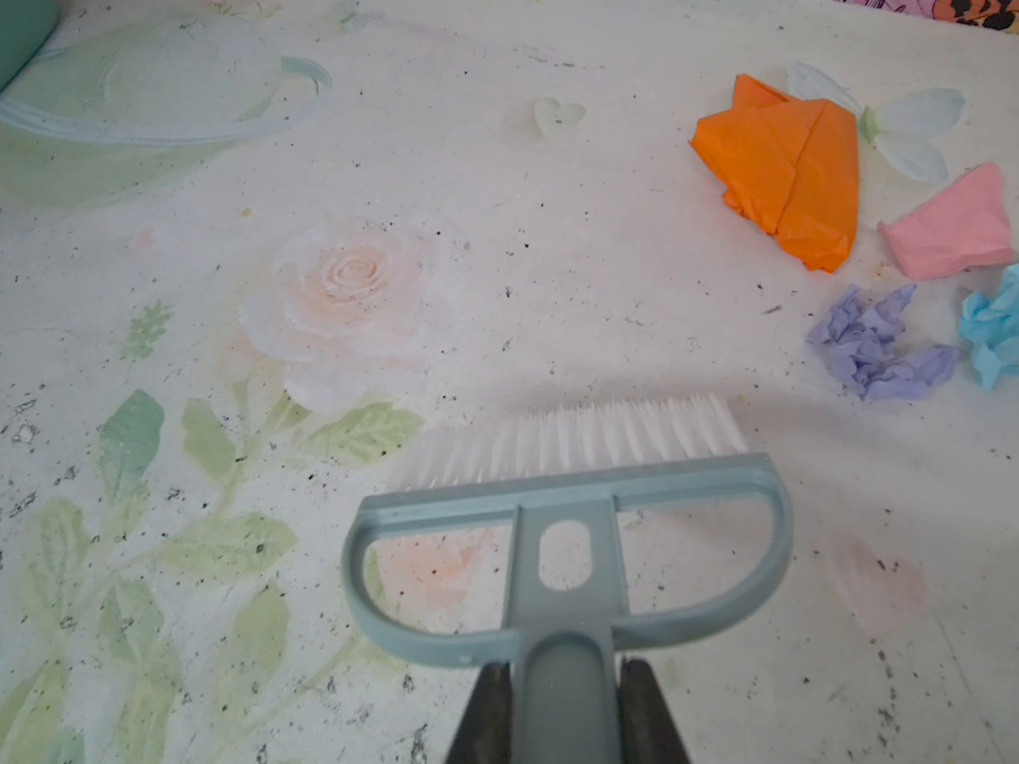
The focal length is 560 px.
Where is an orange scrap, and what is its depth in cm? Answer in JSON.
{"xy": [780, 180], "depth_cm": 28.7}
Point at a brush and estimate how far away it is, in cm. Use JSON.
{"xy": [566, 504], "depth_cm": 12.1}
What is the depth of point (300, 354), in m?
0.29
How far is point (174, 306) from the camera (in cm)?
30.6
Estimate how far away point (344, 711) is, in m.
0.21
